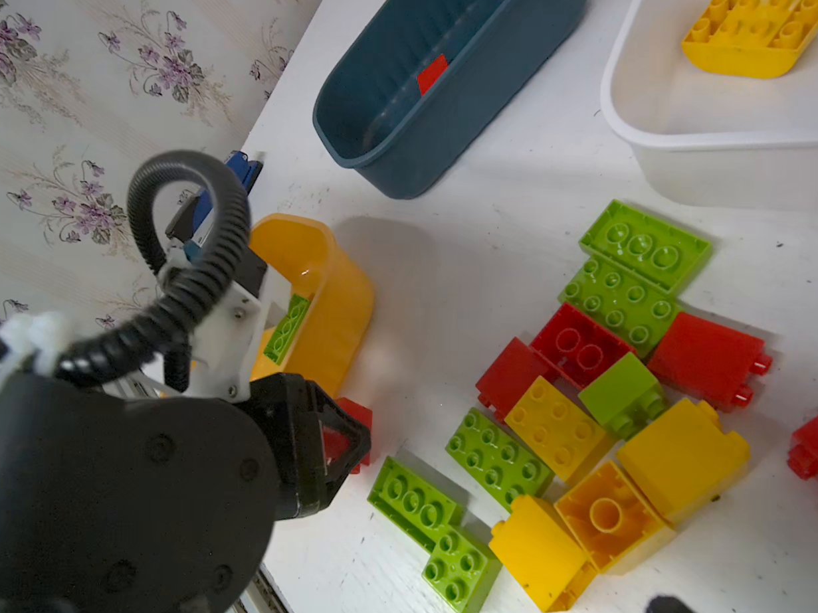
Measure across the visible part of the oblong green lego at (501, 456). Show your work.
Real size ≈ 3.1 cm
Edge pixels: (478, 483), (516, 440)
Apparent size = √((516 − 478)² + (483 − 440)²) = 57 px
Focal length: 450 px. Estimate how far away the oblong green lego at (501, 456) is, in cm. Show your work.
Distance = focal length × real size ÷ apparent size = 450 × 3.1 ÷ 57 = 24.5 cm
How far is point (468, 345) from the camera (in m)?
0.310
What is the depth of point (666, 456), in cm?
19.0
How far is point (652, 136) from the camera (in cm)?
20.6
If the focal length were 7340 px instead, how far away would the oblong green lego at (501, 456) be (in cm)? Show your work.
Distance = focal length × real size ÷ apparent size = 7340 × 3.1 ÷ 57 = 399.2 cm
